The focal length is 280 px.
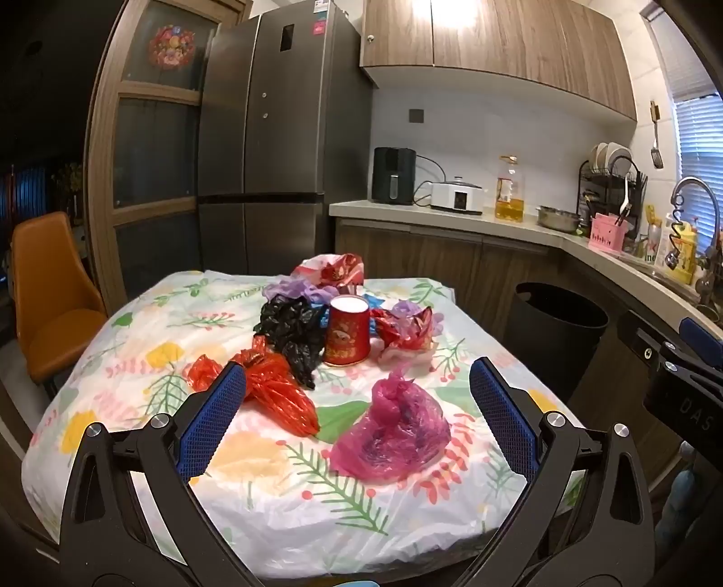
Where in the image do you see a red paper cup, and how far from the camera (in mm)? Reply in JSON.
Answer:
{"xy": [346, 332], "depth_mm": 352}

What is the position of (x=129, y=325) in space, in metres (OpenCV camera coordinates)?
(-0.429, 0.070, 0.380)

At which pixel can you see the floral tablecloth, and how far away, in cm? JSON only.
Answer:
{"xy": [280, 506], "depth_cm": 17.6}

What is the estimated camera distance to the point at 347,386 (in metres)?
0.33

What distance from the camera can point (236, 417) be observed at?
0.25 m

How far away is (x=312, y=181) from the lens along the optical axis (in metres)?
0.99

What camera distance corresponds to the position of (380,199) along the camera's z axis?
4.422ft

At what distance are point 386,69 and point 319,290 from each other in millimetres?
1279

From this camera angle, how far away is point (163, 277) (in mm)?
1157

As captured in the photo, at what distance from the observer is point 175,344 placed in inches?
13.81

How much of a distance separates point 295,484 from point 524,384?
0.34 m

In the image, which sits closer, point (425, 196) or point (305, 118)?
point (305, 118)

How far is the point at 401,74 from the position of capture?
3.653ft

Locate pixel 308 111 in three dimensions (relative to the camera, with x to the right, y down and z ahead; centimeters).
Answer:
(-19.3, -67.8, 89.2)

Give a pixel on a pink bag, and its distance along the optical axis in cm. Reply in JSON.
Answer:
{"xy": [393, 440], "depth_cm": 23.4}

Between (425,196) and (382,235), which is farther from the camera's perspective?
(425,196)

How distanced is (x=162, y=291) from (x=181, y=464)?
655 millimetres

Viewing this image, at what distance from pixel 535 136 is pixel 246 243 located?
1695 millimetres

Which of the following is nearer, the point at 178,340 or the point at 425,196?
the point at 178,340

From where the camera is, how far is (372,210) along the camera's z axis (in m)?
1.08
